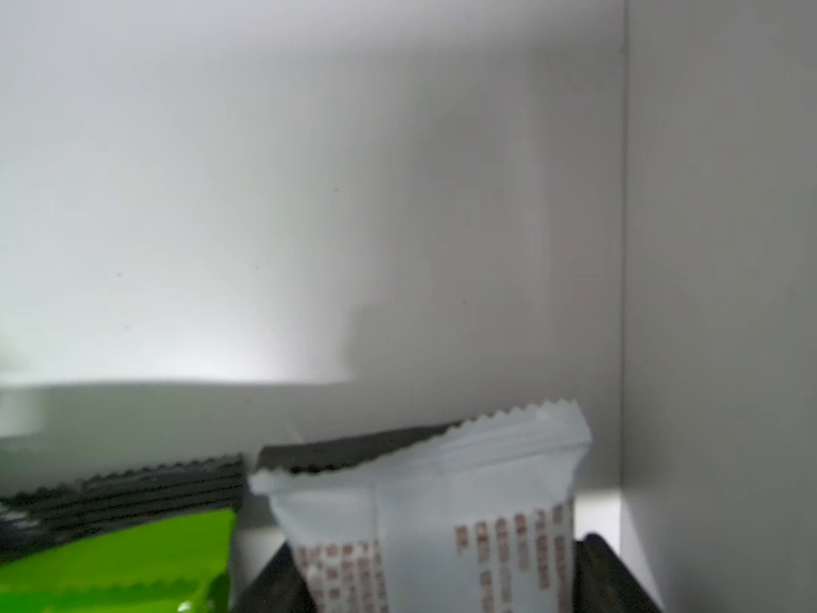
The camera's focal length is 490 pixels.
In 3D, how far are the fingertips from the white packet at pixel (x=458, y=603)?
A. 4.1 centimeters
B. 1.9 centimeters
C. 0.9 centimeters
B
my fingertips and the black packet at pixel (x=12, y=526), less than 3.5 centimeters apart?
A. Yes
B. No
B
